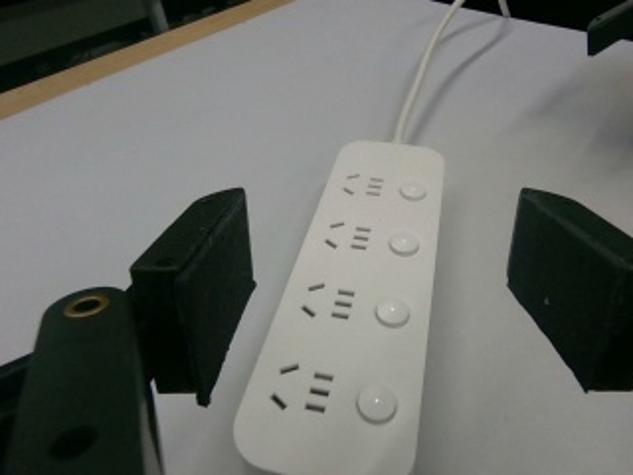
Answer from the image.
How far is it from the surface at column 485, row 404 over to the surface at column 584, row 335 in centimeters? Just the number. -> 12.5
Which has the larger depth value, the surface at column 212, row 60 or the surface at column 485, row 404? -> surface at column 212, row 60
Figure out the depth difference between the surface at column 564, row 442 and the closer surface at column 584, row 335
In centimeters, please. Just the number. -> 9.4
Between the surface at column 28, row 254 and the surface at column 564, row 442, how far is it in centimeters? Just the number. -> 31.0
